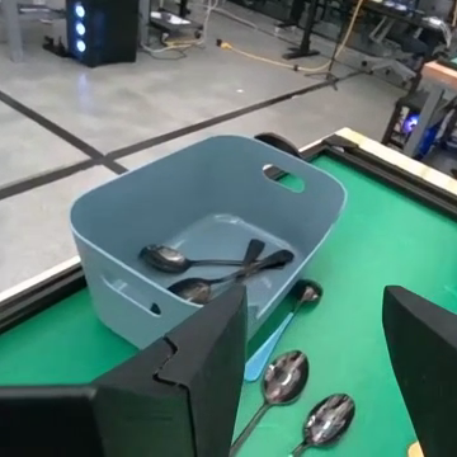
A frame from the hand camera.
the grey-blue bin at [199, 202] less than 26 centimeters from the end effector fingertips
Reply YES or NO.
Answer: NO
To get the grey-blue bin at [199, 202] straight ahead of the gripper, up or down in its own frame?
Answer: In the gripper's own frame, pointing straight at the grey-blue bin at [199, 202] requires the gripper to move down.
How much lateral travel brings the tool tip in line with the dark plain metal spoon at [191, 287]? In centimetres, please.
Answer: 10.3 centimeters to the left to line up with the dark plain metal spoon at [191, 287].
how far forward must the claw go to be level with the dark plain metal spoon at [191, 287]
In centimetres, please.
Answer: 28.8 centimeters in the pointing direction.
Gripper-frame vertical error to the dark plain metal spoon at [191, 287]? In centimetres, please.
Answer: In the tool frame, the vertical correction needed to align with the dark plain metal spoon at [191, 287] is 14.6 centimeters down.
